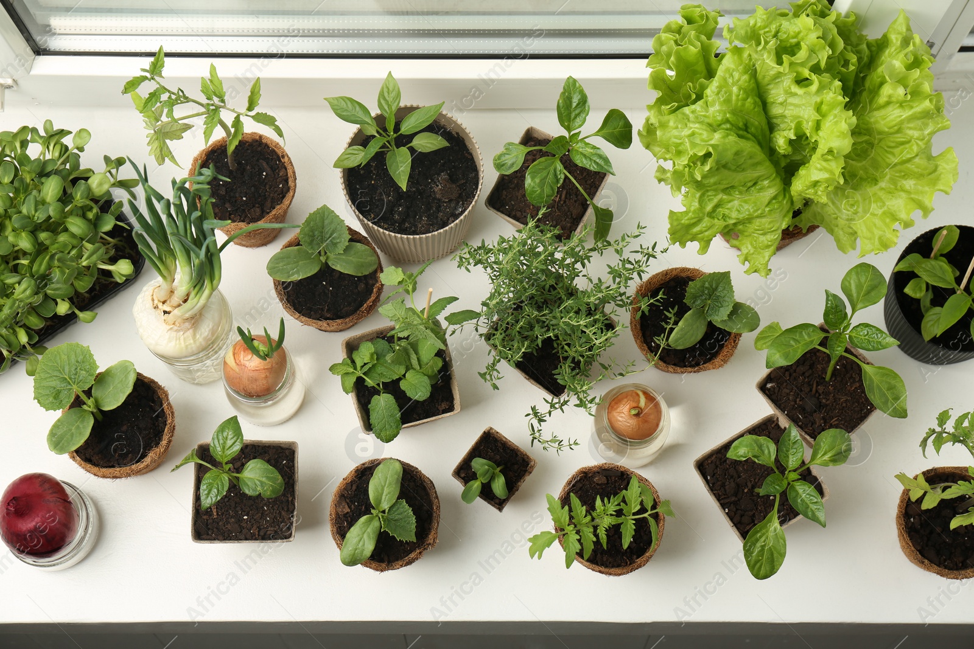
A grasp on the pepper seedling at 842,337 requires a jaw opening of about 10.7 cm.
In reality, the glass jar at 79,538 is 6.1 cm wide.
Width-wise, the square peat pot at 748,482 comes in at 8.4 cm.
